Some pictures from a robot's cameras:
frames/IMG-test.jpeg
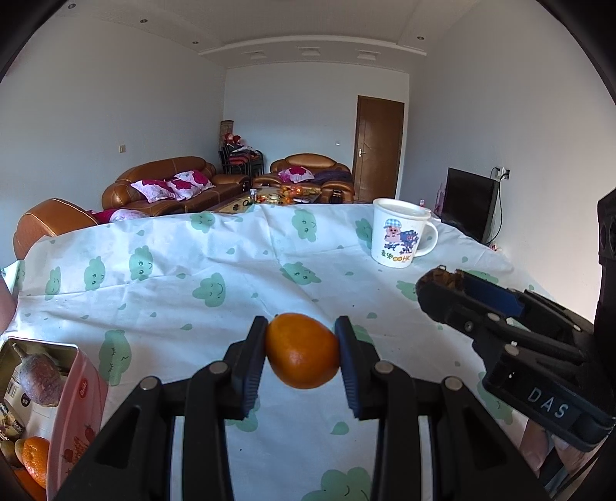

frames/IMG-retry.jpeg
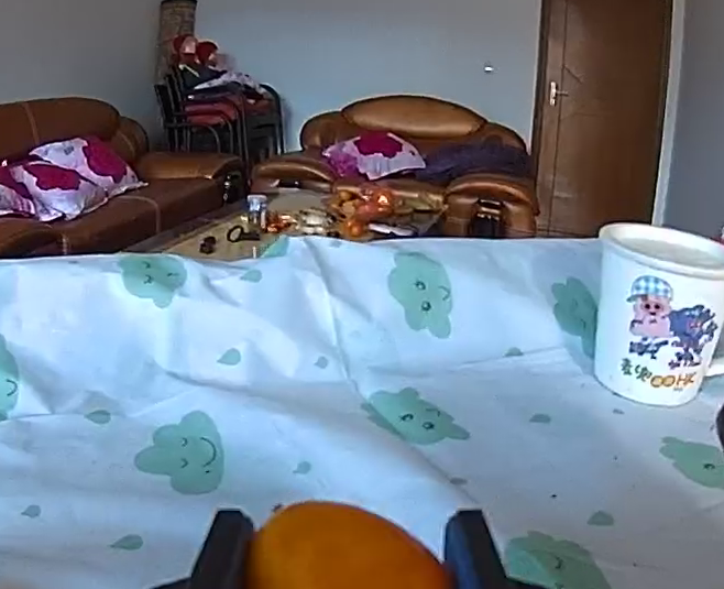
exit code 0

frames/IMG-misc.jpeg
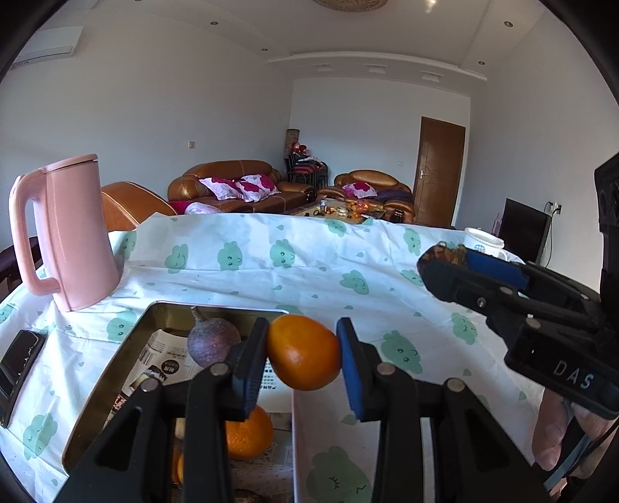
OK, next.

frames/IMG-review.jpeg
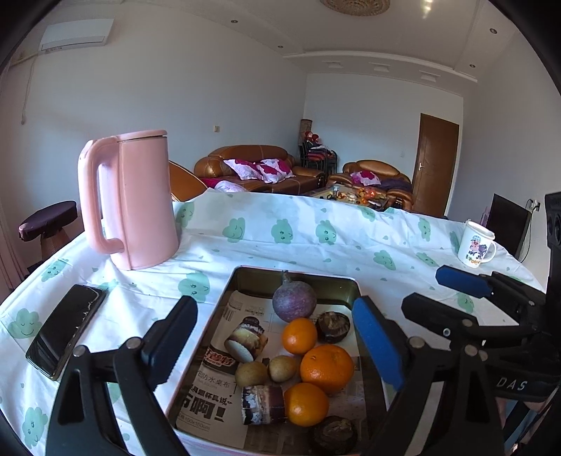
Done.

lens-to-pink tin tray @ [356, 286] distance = 0.8 ft
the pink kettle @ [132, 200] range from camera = 0.9 ft
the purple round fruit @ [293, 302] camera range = 0.7 ft
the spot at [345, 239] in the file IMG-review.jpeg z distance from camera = 1.4 ft
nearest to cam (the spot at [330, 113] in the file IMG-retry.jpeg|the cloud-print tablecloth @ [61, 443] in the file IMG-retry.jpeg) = the cloud-print tablecloth @ [61, 443] in the file IMG-retry.jpeg
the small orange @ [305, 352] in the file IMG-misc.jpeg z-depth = 0.3 ft
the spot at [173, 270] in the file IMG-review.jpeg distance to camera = 1.0 ft
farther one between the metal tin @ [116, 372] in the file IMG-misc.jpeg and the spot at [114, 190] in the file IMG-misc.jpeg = the spot at [114, 190] in the file IMG-misc.jpeg
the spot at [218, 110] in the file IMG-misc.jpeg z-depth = 8.5 ft
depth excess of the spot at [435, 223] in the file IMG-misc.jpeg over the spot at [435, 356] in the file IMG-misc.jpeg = 12.2 ft
